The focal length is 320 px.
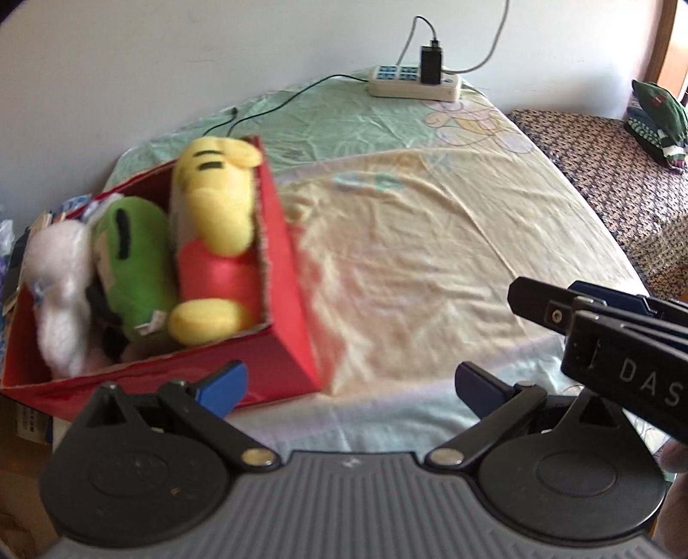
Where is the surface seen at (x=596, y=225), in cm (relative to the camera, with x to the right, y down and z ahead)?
(31.7, -8.3, 33.7)

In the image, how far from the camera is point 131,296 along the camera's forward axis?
18.6 cm

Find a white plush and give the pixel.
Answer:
(56, 293)

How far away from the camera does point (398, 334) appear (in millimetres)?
290

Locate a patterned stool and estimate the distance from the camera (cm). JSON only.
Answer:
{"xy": [602, 172], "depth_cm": 57.8}

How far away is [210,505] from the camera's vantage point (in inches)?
1.70

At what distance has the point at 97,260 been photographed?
194 millimetres

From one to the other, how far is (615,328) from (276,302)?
0.532ft

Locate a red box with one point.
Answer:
[284, 275]

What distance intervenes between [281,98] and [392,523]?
67.7 cm

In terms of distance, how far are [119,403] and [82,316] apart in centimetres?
17.1

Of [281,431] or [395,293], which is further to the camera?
[395,293]

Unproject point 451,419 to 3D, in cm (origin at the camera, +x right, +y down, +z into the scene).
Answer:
(7.9, 10.9, 24.6)

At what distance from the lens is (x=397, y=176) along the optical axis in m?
0.397

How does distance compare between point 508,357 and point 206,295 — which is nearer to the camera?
point 206,295

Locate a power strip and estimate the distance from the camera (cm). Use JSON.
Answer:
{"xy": [415, 84], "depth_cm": 48.2}

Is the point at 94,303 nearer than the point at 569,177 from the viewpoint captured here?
Yes

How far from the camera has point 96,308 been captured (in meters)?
0.177

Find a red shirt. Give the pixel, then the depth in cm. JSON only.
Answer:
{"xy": [221, 276], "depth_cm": 18.4}

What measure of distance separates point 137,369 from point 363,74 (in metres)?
0.664

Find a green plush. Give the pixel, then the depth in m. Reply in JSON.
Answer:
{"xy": [129, 262], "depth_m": 0.188}

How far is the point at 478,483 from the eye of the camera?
52 millimetres

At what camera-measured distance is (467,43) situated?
56.8cm
